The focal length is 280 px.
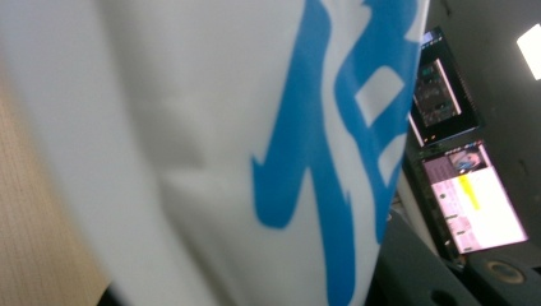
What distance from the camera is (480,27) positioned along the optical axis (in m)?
1.615

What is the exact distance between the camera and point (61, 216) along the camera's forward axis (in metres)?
0.151

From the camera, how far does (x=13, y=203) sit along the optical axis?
137 millimetres

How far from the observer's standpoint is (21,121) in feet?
0.491

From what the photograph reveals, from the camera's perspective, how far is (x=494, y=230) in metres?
1.441

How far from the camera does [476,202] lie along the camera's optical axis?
148.3cm

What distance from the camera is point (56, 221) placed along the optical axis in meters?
0.148

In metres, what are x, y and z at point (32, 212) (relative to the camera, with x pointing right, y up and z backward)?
(-0.122, -0.031, -0.141)

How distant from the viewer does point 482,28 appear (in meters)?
1.608

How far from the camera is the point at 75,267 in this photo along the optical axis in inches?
5.80

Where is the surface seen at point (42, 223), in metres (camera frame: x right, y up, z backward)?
(-0.118, -0.037, -0.143)

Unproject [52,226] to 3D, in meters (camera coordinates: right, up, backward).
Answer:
(-0.115, -0.039, -0.146)
